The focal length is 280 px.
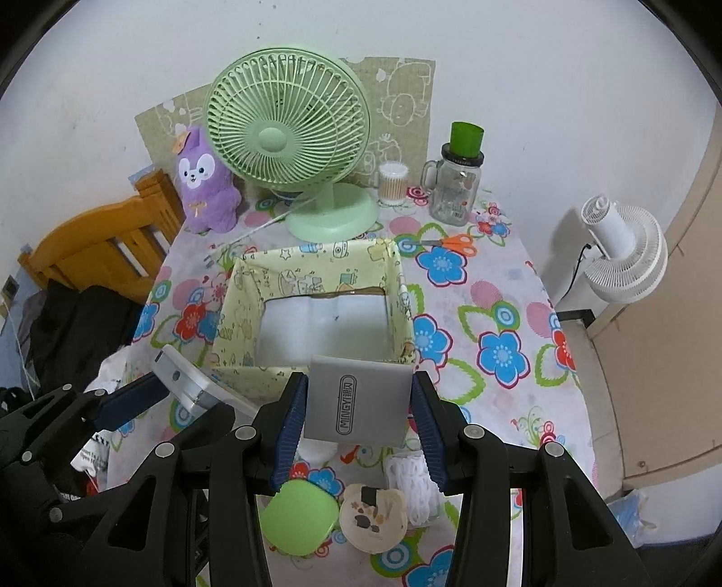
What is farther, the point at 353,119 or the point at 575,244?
the point at 575,244

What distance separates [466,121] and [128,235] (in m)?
0.85

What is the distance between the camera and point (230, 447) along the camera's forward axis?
0.07m

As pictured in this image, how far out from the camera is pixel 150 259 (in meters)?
0.61

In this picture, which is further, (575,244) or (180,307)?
(575,244)

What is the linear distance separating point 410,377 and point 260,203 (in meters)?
0.55

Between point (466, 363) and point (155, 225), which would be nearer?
point (466, 363)

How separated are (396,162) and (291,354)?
0.39 meters

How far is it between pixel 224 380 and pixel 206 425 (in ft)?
0.55

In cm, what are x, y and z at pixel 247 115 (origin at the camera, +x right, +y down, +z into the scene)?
(-12.5, -21.7, 23.9)

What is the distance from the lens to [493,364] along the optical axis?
1.068 ft

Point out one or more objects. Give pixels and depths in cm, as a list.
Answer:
- flowery tablecloth (488, 317): 36.5 cm
- grey flat box (358, 401): 11.4 cm
- orange scissors (456, 243): 44.7 cm
- green case (301, 518): 22.9 cm
- yellow box (310, 262): 32.6 cm
- white flat case (192, 379): 11.5 cm

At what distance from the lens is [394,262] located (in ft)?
0.98

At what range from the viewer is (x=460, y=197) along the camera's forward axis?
1.364 feet

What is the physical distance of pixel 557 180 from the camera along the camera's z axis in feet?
1.69

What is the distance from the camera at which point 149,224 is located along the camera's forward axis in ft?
1.77

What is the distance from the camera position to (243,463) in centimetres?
6.5

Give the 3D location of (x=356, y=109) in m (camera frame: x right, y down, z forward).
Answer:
(-0.002, -0.220, 0.249)
